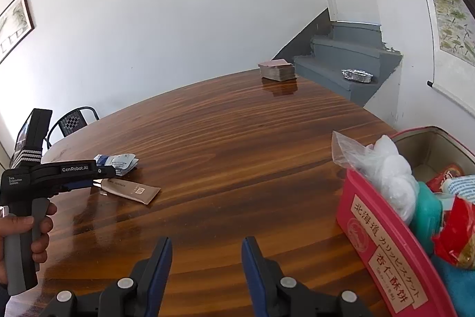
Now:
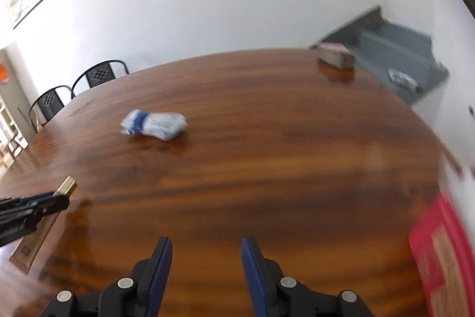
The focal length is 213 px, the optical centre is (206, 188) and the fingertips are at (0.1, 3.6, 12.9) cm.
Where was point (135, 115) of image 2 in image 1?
[98, 159]
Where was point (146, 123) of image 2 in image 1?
[107, 165]
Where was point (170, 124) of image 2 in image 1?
[124, 163]
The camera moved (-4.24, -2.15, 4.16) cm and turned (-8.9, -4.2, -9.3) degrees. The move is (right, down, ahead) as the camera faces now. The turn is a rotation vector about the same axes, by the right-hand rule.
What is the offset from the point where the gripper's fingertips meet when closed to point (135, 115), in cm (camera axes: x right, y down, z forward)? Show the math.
In image 1: (98, 159)
Lens distortion: too large to triangulate
Estimated depth ≈ 29.5 cm
Right of the camera ≈ -10.7 cm
Down from the camera ≈ -10.9 cm
From the fingertips = (right, down, depth) − fingertips = (-10.7, -10.9, 29.5) − (0.1, 3.6, 12.9) = (-10.8, -14.5, 16.6) cm
Between the fingers? no
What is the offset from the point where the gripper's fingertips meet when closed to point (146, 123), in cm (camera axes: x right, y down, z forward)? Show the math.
In image 1: (107, 165)
Lens distortion: too large to triangulate
Estimated depth ≈ 27.7 cm
Right of the camera ≈ -8.3 cm
Down from the camera ≈ -8.8 cm
From the fingertips = (right, down, depth) − fingertips = (-8.3, -8.8, 27.7) − (0.1, 3.6, 12.9) = (-8.4, -12.4, 14.8) cm
Between the fingers? no
